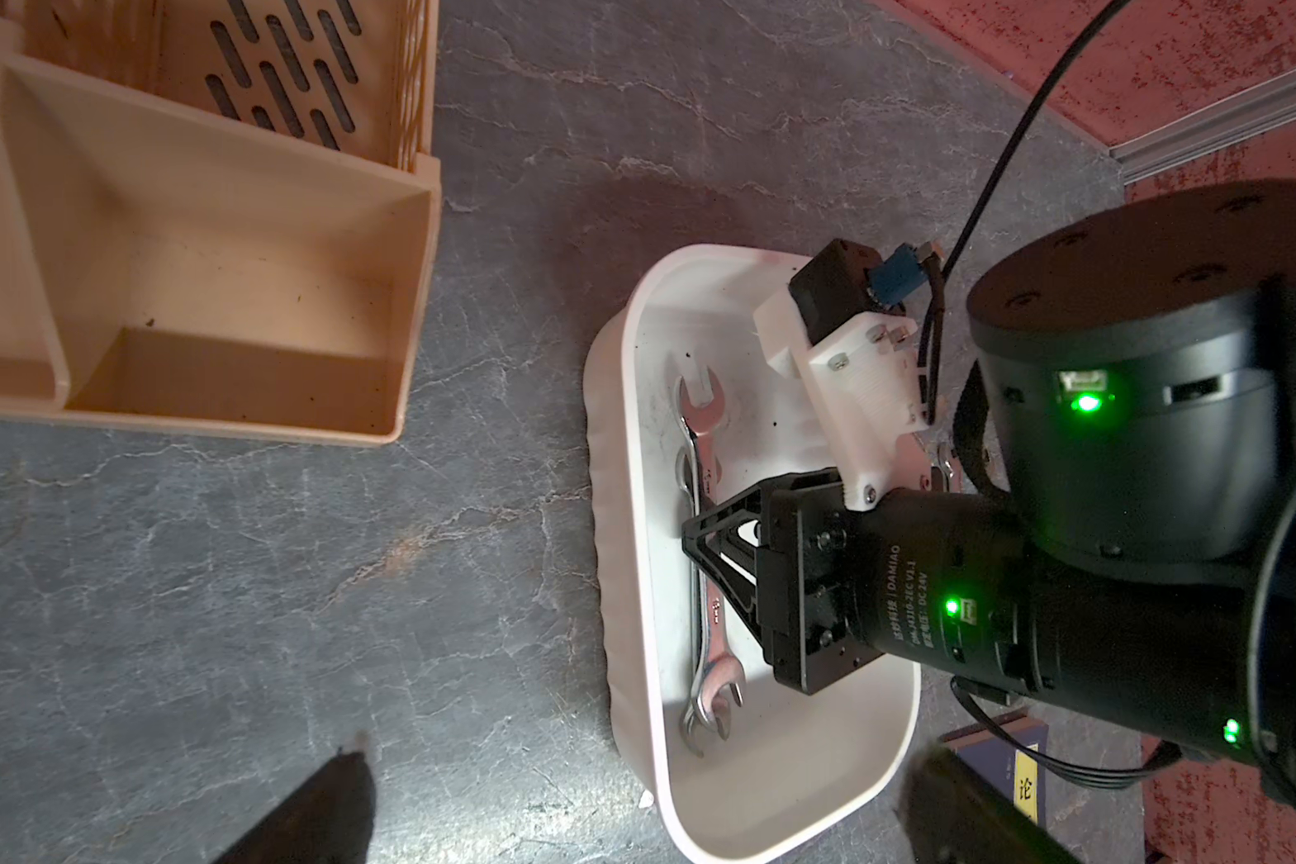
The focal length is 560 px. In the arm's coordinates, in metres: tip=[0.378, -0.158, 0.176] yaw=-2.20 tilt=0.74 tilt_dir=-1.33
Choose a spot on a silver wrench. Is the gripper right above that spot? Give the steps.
Silver wrench: at (720, 670)
Going straight down, the gripper lands at: (441, 614)
Error right in the picture ~ 0.147 m
Error up in the picture ~ -0.041 m
Picture right, in the arm's axes = (cos(yaw), sin(yaw)) = (cos(-2.20), sin(-2.20)) = (-0.589, -0.808)
Picture up, in the arm's axes = (-sin(yaw), cos(yaw)) = (0.808, -0.589)
Move = error right * picture right + error up * picture up = 0.147 * (-0.589, -0.808) + (-0.041) * (0.808, -0.589) = (-0.120, -0.095) m
New position = tip + move = (0.378, -0.158) + (-0.120, -0.095) = (0.258, -0.253) m
Length of the move = sqrt((-0.120)**2 + (-0.095)**2) = 0.153 m
Lined up (within 0.02 m)? 0.153 >= 0.02, so no
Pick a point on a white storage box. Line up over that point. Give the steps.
White storage box: at (808, 757)
Going straight down, the gripper lands at: (441, 614)
Error right in the picture ~ 0.180 m
Error up in the picture ~ -0.081 m
Picture right, in the arm's axes = (cos(yaw), sin(yaw)) = (cos(-2.20), sin(-2.20)) = (-0.589, -0.808)
Picture up, in the arm's axes = (-sin(yaw), cos(yaw)) = (0.808, -0.589)
Move = error right * picture right + error up * picture up = 0.180 * (-0.589, -0.808) + (-0.081) * (0.808, -0.589) = (-0.171, -0.098) m
New position = tip + move = (0.378, -0.158) + (-0.171, -0.098) = (0.207, -0.256) m
Length of the move = sqrt((-0.171)**2 + (-0.098)**2) = 0.197 m
Lined up before moving (within 0.02 m)? 0.197 >= 0.02, so no
